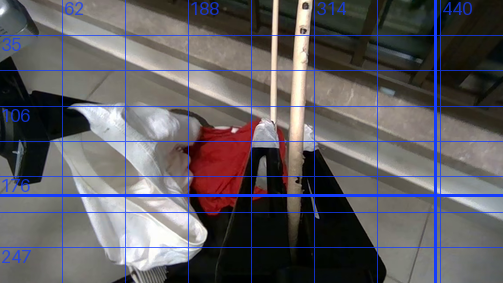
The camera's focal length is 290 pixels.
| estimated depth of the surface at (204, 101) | 38.7 inches |
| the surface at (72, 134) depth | 10.3 inches |
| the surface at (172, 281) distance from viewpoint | 18.9 inches |
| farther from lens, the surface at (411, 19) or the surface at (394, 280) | the surface at (394, 280) |
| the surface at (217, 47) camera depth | 29.5 inches |
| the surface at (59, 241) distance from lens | 33.2 inches |
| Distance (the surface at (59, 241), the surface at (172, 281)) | 22.2 inches |
